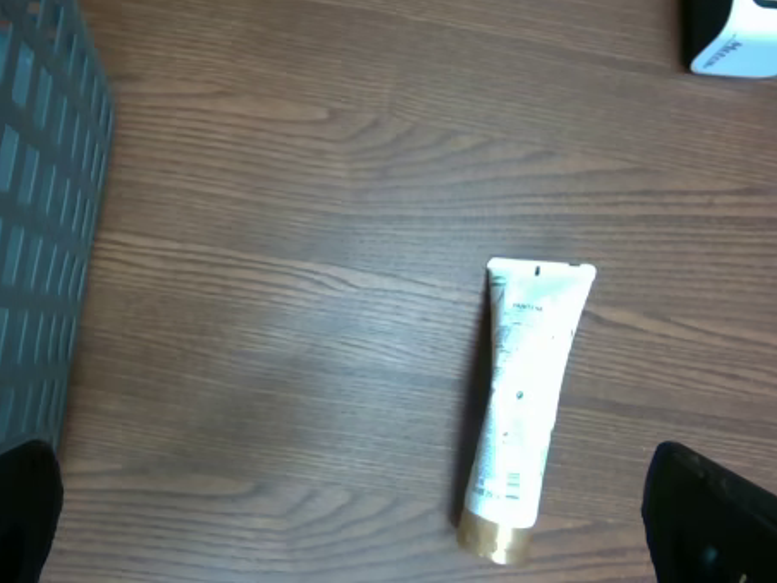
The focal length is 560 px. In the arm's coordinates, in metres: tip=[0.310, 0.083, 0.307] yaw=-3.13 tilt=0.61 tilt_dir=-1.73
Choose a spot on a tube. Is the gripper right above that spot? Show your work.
Tube: pixel (537, 288)
Where the gripper would land: (292, 382)
Gap right in the picture ≈ 0.174 m
Gap up in the picture ≈ 0.068 m
Picture right, in the arm's axes = (cos(yaw), sin(yaw)) = (cos(-3.13), sin(-3.13)) = (-1.000, -0.012)
Picture up, in the arm's axes = (-sin(yaw), cos(yaw)) = (0.012, -1.000)
Move = gap right × picture right + gap up × picture up = 0.174 × (-1.000, -0.012) + 0.068 × (0.012, -1.000) = (-0.173, -0.070) m
Target = tip + move = (0.310, 0.083) + (-0.173, -0.070) = (0.137, 0.013) m
Distance to move = √((-0.173)² + (-0.070)²) = 0.187 m
Lined up (within 0.02 m)? 0.187 ≥ 0.02, so no
